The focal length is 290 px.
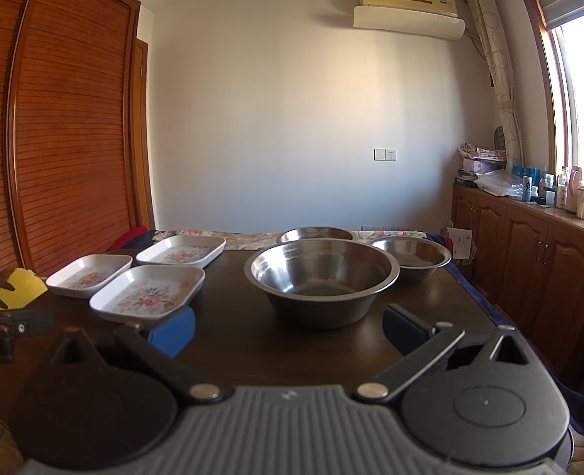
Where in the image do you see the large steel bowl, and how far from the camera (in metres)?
(322, 281), 0.374 metres

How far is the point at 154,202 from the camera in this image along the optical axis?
231.6 cm

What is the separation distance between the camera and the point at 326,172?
6.877 feet

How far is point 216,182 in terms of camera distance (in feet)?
7.25

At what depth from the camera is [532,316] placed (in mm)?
994

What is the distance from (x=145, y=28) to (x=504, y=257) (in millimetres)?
3219

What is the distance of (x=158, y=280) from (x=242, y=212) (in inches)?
73.66

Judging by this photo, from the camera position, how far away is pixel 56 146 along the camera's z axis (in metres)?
0.76

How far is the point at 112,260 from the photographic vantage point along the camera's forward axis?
1.545 ft

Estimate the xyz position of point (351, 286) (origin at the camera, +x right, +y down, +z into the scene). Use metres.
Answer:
(0.076, 0.063, 0.357)

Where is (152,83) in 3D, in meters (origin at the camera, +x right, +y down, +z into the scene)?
(-1.210, -1.342, 2.024)

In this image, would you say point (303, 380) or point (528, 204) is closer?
point (303, 380)

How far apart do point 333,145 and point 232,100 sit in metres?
0.85

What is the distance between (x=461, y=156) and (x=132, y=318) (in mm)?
2265

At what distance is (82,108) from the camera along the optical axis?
0.86m

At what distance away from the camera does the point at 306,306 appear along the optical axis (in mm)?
260

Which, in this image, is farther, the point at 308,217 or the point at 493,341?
the point at 308,217

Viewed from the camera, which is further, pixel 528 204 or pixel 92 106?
pixel 528 204
